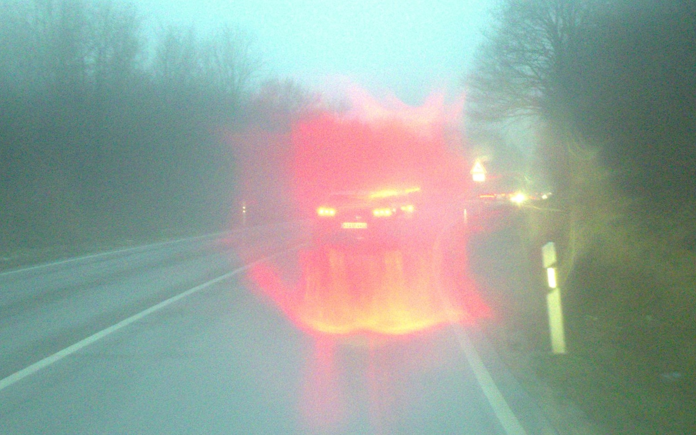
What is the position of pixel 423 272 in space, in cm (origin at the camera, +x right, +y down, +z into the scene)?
(146, 106, 2981)

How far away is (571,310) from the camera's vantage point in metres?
14.6

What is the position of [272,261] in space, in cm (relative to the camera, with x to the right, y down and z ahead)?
(-148, 86, 3005)

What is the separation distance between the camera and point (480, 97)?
78014 millimetres

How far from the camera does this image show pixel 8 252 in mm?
45823

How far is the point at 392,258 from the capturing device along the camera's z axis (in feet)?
97.7

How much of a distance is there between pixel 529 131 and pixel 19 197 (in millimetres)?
32169

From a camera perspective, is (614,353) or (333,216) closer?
(614,353)

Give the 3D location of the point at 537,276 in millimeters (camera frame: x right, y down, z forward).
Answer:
(1806, 561, 14607)

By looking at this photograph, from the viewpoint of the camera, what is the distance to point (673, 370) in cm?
1361

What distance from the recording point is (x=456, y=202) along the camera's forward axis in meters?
78.3

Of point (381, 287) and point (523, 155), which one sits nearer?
point (381, 287)

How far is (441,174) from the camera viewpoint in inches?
3087

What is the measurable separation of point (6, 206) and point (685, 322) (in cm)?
3729

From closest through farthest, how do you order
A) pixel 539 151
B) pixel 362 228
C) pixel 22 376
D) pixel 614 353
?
1. pixel 22 376
2. pixel 614 353
3. pixel 362 228
4. pixel 539 151

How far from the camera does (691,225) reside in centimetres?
2839

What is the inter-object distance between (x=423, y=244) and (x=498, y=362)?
16.5 meters

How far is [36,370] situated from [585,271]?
5.28 meters

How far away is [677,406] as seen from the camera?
1130 centimetres

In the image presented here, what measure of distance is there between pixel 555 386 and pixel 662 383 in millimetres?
1393

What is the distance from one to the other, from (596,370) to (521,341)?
2.86 meters

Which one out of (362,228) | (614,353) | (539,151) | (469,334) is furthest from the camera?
(539,151)

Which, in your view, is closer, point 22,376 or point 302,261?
point 22,376
